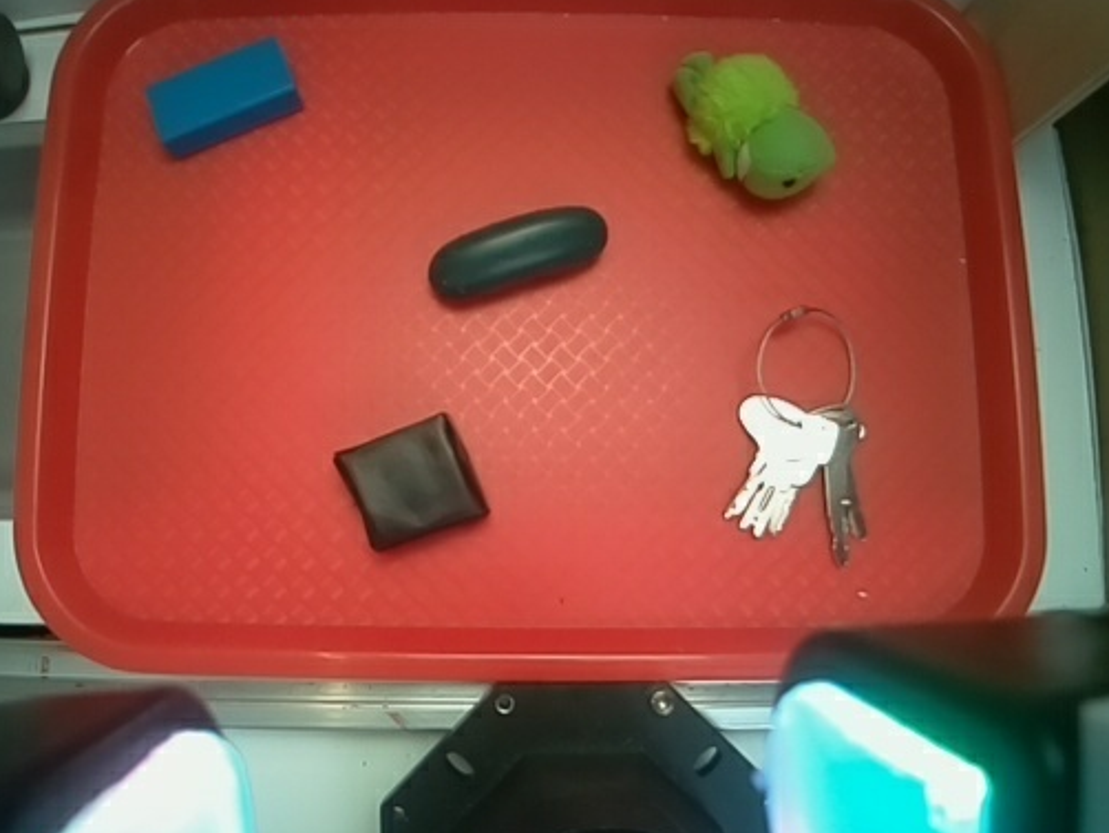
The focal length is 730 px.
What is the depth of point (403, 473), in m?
0.287
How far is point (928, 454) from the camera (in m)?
0.300
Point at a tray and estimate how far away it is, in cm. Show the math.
Position in the image: (235, 321)
Opposite edges: (29, 318), (1028, 318)
Span in pixels = 1028 − 29 = 999 px
Physical span ≈ 41.4 cm
Depth = focal length × physical span ÷ span in pixels = 730 × 41.4 ÷ 999 = 30.3 cm
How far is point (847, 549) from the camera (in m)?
0.295
